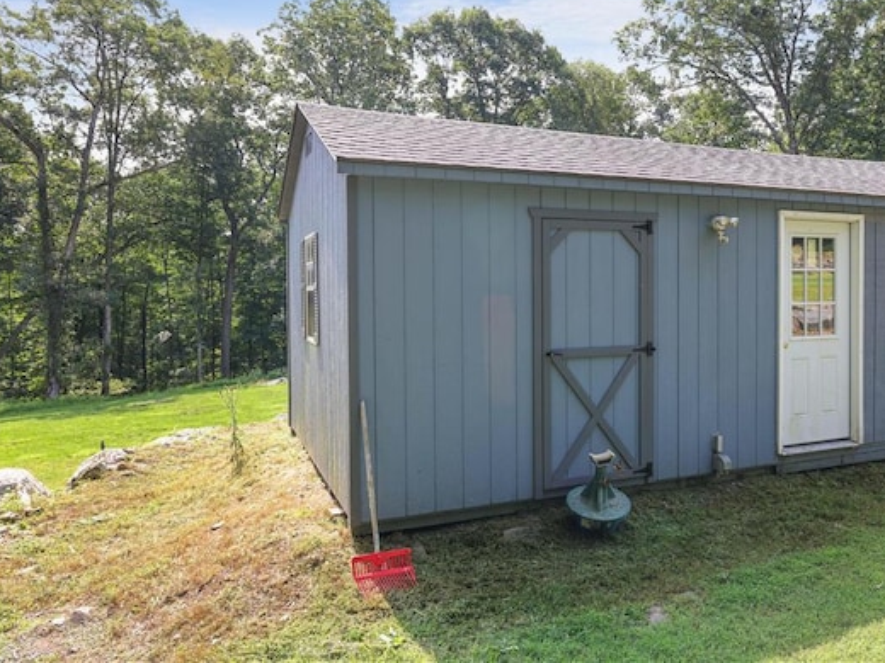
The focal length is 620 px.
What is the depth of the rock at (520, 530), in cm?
394.0
